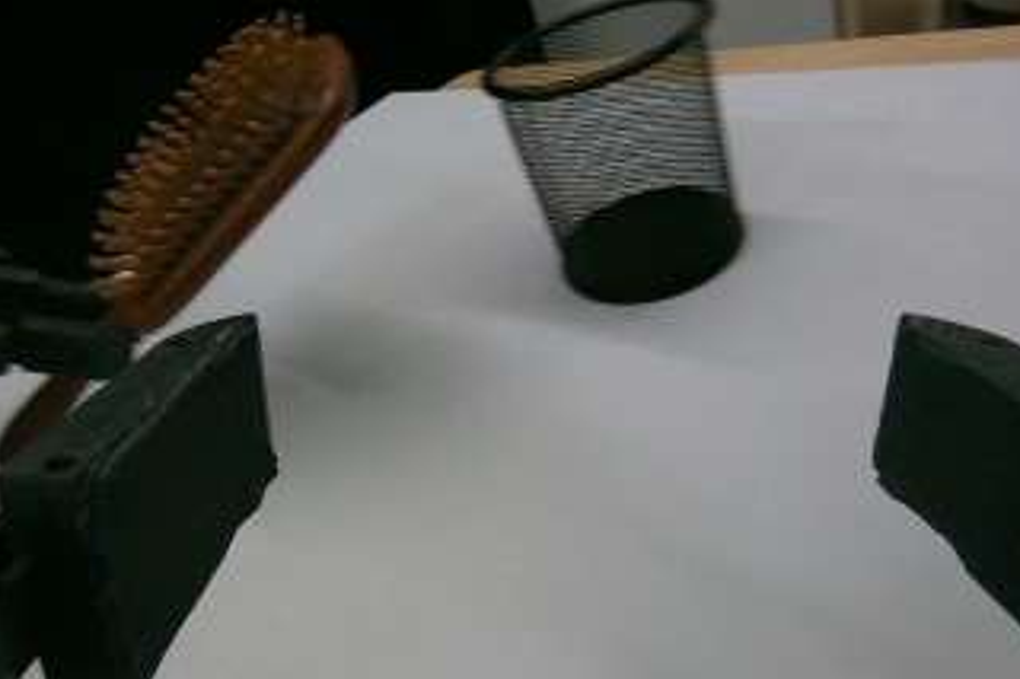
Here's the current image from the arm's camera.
(1) I'm wondering how far the cup located at (600, 84) is from the wooden paddle hairbrush located at (259, 113). Report lengths in centimeters. Roughly is fine. Return JSON.
Solution: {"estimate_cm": 13}
(2) How about the cup, does it exceed 5 centimetres across? Return JSON.
Solution: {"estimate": true}
(3) Length of the cup (longest side) in centimeters? Roughly is fine. Return JSON.
Solution: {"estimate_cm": 12}
